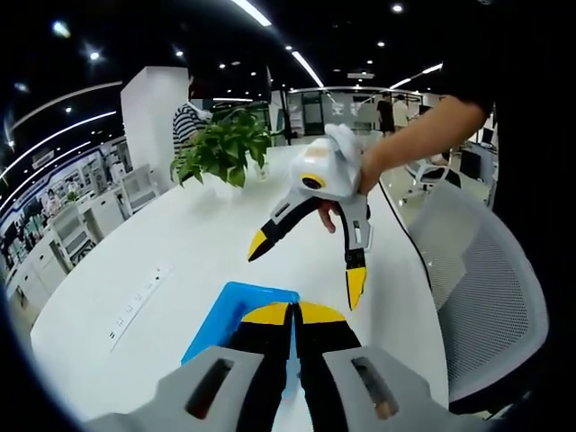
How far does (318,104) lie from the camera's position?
5.332 metres

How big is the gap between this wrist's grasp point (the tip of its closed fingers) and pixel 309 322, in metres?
0.036

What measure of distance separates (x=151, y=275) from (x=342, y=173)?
489mm

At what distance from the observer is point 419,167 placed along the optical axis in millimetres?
1695

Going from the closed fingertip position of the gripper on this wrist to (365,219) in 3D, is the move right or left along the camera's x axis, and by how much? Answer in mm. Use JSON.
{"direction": "right", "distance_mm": 83}

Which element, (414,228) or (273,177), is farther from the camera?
(273,177)

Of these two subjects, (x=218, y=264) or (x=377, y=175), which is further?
(x=218, y=264)

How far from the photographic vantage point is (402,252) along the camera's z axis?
0.367 metres

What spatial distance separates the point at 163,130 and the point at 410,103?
647.5cm

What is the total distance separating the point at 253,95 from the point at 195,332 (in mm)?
5953

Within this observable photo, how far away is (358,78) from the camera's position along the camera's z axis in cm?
443.6

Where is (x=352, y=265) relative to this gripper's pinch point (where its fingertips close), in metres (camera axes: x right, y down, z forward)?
(0.063, -0.005, 0.084)

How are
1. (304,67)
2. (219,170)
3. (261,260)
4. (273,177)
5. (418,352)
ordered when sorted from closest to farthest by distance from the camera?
(418,352)
(261,260)
(219,170)
(273,177)
(304,67)

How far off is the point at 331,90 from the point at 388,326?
6.479m

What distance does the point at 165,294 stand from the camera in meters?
0.322

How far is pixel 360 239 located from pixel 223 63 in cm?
465.8

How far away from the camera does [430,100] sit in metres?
3.954

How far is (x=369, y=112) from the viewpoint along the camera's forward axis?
502.0 cm

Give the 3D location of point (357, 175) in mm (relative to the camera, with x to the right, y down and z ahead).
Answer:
(77, -48, 209)

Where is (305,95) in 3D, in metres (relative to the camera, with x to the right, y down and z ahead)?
(0.438, -3.918, 5.252)

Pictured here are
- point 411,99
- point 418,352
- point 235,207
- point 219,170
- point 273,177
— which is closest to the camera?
point 418,352

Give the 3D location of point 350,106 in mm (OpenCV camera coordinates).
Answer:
(1872, -3529, 5146)

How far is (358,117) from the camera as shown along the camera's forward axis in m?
5.217

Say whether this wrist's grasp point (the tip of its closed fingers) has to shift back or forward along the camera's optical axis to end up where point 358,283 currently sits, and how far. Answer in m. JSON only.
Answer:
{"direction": "forward", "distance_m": 0.074}

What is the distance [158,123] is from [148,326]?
3359 millimetres

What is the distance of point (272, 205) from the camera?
642mm

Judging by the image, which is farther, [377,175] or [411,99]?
[411,99]
